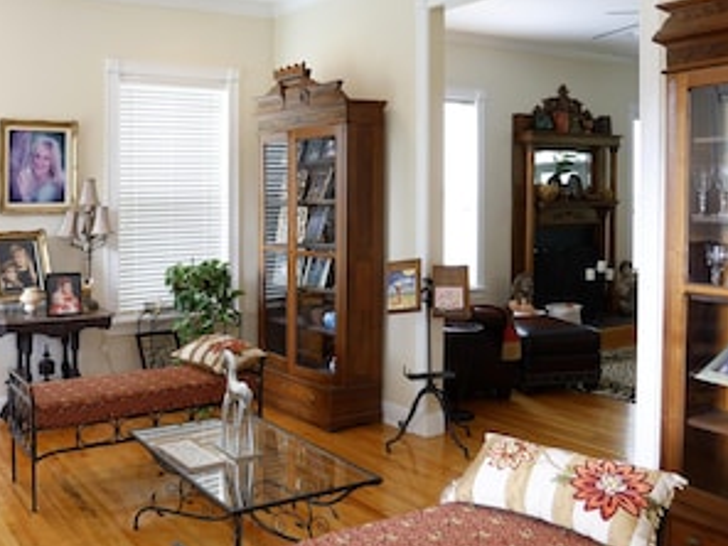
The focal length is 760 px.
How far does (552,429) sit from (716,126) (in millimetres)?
2704

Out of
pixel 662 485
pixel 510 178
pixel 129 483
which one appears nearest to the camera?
pixel 662 485

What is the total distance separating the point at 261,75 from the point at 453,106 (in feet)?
6.56

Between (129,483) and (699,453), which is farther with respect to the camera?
(129,483)

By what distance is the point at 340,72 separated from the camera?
5270mm

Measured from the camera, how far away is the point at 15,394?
146 inches

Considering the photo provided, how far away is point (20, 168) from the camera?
4.70 metres

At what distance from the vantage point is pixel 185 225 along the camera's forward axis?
5517mm

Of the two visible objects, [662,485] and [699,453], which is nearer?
[662,485]

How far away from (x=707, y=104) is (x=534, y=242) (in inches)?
176

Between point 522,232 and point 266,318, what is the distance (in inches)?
115

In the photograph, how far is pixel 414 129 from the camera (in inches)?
186

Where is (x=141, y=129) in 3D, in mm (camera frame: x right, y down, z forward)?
(-1619, -1044, 5229)

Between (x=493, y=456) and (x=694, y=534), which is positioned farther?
(x=694, y=534)

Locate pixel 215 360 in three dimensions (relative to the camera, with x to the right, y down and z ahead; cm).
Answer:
(-84, 48, 417)

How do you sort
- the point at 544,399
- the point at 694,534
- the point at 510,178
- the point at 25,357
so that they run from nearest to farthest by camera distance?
the point at 694,534 < the point at 25,357 < the point at 544,399 < the point at 510,178

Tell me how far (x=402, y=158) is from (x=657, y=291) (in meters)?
1.90

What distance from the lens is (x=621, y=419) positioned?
555 centimetres

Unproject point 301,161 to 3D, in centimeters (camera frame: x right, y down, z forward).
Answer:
(-44, -76, 507)

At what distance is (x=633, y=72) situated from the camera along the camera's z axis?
824 centimetres

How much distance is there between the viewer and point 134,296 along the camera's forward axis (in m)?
5.30

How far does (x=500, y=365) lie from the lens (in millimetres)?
5973

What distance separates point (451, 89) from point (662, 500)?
5134 mm
